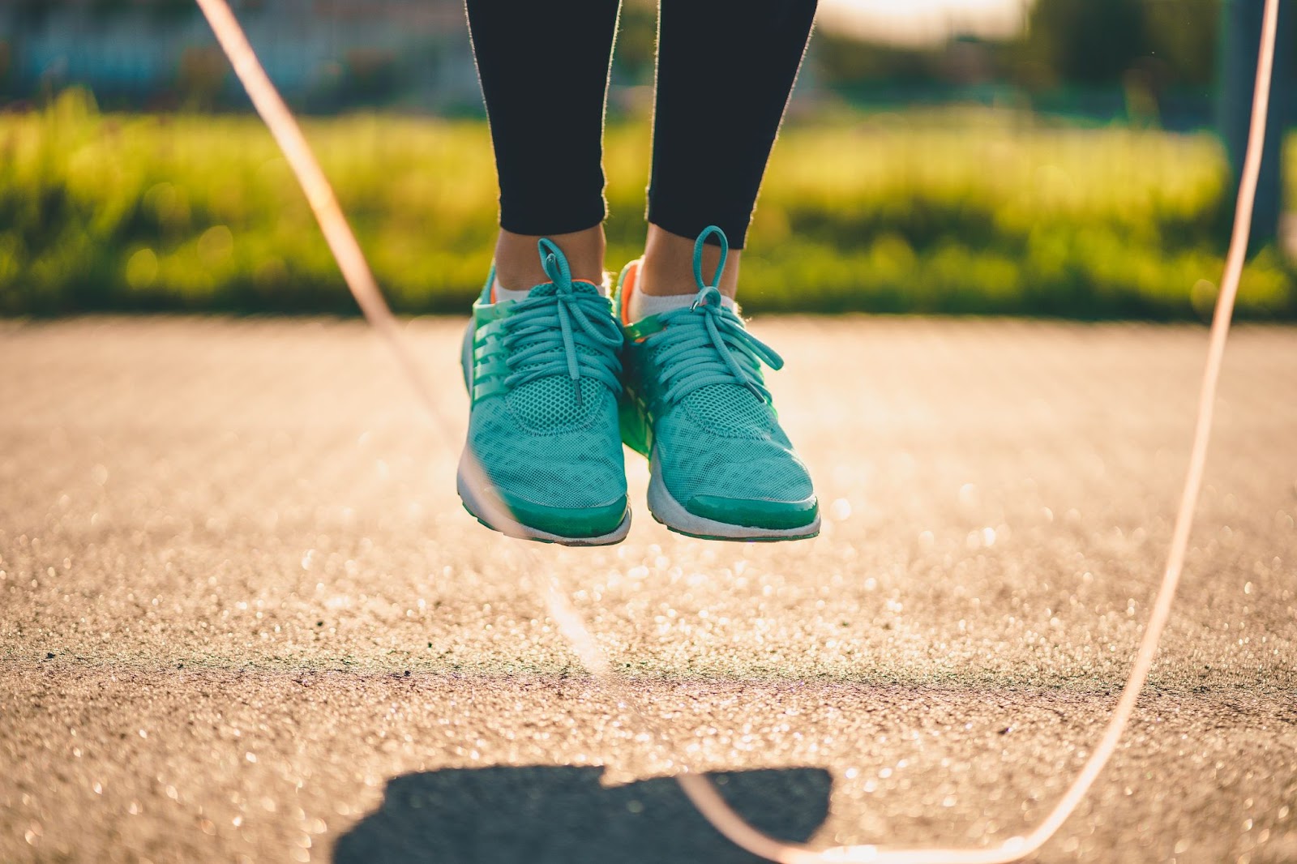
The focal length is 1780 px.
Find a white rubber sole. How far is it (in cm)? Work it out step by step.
Location: (710, 526)
Endpoints: (648, 498), (814, 536)
Apparent size = sqrt((814 - 648)**2 + (536 - 498)**2) = 170 px
Real size ~ 9.2 cm
Depth = focal length * real size / apparent size = 1780 * 9.2 / 170 = 96.3 cm
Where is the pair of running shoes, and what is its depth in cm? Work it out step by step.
Location: (628, 397)
Endpoints: (464, 374), (802, 462)
Apparent size = sqrt((802 - 464)**2 + (462 - 374)**2) = 349 px
Real size ~ 19.7 cm
Depth = focal length * real size / apparent size = 1780 * 19.7 / 349 = 100.5 cm
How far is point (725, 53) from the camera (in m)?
1.010
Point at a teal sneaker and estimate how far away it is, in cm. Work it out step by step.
Location: (710, 421)
Endpoints: (637, 263), (754, 537)
Apparent size = sqrt((754 - 637)**2 + (537 - 263)**2) = 298 px
Real size ~ 16.9 cm
Depth = focal length * real size / apparent size = 1780 * 16.9 / 298 = 100.9 cm
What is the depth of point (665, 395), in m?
1.023
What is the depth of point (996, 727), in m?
0.857
